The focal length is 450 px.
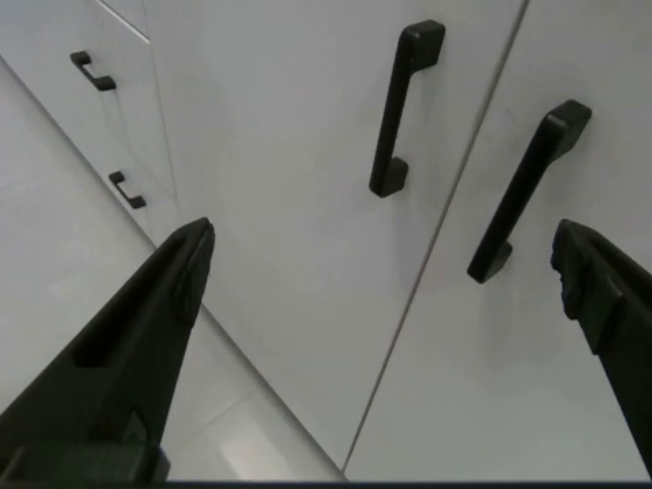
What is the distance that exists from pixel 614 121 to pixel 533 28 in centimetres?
4.9

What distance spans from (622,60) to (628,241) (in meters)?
0.071

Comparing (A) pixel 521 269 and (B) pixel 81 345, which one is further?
(A) pixel 521 269

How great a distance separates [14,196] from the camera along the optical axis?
3.468 ft

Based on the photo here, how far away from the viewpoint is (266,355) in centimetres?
62.2

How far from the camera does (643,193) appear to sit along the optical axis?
16.2cm

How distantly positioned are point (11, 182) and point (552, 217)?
1.227 metres

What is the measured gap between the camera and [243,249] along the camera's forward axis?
0.523 meters

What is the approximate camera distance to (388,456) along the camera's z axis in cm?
44.5

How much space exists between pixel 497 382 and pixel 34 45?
108.0 centimetres

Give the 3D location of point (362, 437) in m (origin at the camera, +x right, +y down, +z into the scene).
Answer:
(0.039, 0.207, 0.475)

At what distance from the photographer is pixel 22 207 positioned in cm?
103.7

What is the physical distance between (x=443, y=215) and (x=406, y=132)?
0.171ft

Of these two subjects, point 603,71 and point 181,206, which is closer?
point 603,71

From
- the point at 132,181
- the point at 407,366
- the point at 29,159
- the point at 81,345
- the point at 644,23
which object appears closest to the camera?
the point at 81,345

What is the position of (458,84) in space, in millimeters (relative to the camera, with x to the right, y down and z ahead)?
(63, -77, 210)

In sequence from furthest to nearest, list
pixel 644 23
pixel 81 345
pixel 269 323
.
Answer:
1. pixel 269 323
2. pixel 644 23
3. pixel 81 345

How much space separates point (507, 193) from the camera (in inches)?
7.22

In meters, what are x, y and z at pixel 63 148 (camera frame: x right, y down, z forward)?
(-0.671, -0.246, 1.176)

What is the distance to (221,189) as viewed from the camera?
49.9 centimetres

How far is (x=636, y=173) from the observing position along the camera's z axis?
0.161 metres

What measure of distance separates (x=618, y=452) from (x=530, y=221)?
0.130 metres

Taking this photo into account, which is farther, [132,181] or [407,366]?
[132,181]
